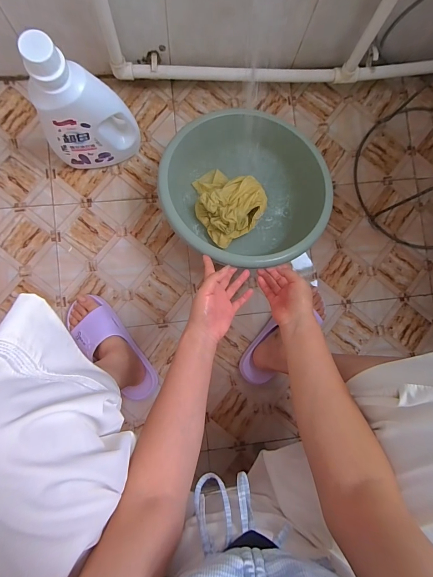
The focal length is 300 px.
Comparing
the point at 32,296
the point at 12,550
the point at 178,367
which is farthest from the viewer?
the point at 178,367

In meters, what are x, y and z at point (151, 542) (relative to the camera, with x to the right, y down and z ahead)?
(-0.062, 0.240, 0.282)

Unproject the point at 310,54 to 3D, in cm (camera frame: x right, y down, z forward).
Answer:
(22.1, -54.7, 69.8)

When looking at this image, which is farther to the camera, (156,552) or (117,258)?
(117,258)

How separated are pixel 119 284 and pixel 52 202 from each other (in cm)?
24.3

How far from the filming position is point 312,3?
58.7cm

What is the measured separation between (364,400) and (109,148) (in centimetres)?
65.3

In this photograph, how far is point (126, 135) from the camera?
0.642m

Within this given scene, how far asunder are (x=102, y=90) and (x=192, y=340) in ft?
1.508

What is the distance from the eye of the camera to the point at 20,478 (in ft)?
0.720

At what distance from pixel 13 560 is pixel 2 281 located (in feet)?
1.911

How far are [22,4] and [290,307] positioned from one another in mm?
713

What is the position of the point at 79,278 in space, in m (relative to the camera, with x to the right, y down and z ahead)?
(-0.316, -0.023, 0.687)

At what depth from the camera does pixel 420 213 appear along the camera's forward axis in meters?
0.753

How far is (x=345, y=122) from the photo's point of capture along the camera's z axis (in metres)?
0.752

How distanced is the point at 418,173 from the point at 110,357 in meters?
0.853

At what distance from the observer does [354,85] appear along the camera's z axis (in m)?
0.758

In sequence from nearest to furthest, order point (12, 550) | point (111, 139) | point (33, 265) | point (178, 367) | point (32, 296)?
point (12, 550) < point (32, 296) < point (178, 367) < point (111, 139) < point (33, 265)

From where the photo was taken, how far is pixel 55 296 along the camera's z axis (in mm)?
674

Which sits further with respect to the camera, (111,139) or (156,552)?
(111,139)

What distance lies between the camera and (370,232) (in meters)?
0.745

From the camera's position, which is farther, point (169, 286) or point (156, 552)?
point (169, 286)

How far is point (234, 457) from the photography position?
679 mm
